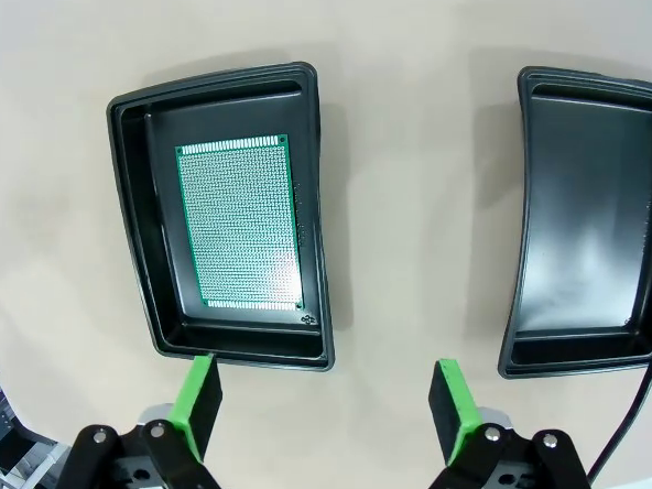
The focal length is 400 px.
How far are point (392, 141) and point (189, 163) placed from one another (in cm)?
13.4

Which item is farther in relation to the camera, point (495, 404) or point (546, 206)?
point (495, 404)

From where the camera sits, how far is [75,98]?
25.1cm

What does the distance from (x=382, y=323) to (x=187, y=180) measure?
16.7 centimetres

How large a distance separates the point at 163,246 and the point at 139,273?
29 millimetres

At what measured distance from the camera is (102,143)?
26.0cm

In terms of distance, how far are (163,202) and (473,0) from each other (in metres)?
0.245

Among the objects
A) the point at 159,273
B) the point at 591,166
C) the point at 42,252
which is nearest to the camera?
the point at 591,166

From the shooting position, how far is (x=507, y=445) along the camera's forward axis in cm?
8.7

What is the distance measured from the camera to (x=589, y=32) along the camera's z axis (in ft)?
0.601

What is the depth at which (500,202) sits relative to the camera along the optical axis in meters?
0.230

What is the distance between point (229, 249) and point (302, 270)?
2.09 inches

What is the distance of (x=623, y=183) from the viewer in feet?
0.677

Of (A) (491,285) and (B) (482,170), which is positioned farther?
(A) (491,285)

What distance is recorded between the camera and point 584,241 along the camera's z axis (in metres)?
0.224

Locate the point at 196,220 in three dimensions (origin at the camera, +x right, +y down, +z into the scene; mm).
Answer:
(-90, -17, 265)

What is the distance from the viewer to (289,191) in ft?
0.808

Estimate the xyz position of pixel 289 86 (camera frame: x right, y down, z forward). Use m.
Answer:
(-0.021, -0.092, 0.217)

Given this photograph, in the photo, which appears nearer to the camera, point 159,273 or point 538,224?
point 538,224

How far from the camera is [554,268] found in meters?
0.233

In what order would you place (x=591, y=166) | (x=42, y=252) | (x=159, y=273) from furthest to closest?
(x=42, y=252) > (x=159, y=273) > (x=591, y=166)

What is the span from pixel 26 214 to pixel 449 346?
0.385 meters

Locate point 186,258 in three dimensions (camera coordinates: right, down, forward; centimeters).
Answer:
(-10.2, 1.0, 27.6)
